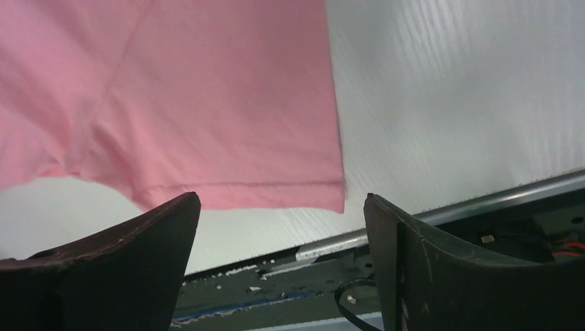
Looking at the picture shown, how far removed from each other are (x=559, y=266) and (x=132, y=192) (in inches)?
10.09

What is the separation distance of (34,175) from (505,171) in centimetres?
35.7

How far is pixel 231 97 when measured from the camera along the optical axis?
175 mm

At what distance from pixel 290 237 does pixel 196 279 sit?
145 mm

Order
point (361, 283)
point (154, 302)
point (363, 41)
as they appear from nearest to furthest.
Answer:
point (154, 302) < point (363, 41) < point (361, 283)

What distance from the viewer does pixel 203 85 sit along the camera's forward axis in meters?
0.172

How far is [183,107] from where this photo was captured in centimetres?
18.4

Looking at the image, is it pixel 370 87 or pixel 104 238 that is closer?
pixel 104 238

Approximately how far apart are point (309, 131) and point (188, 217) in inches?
3.45

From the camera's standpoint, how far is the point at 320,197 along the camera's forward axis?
0.709 feet

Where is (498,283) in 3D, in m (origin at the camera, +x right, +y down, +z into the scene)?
(0.036, 0.020, 0.050)

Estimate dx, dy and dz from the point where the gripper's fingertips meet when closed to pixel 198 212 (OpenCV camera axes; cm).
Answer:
(-4.0, 0.7, 0.0)

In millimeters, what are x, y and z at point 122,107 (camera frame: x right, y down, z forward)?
(-109, -36, 191)

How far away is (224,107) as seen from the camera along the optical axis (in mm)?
180

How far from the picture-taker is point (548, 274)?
43 mm

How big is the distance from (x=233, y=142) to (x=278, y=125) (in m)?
0.034

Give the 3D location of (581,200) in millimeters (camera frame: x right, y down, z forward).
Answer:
(181, 23, 182)

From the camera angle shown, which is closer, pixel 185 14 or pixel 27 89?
pixel 185 14

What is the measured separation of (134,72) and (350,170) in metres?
0.147

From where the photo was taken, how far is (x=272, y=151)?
196 millimetres

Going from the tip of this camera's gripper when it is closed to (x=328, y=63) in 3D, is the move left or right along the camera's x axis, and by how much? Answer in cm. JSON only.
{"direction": "right", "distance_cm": 2.6}

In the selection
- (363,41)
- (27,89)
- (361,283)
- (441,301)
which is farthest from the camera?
(361,283)

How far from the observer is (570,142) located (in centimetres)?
16.3

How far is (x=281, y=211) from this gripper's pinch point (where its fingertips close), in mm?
86

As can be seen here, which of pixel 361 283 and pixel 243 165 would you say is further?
pixel 361 283

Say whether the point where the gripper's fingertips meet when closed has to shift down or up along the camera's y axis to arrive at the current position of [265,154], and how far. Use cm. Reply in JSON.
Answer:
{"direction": "up", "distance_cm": 2.4}

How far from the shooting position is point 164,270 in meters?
0.109
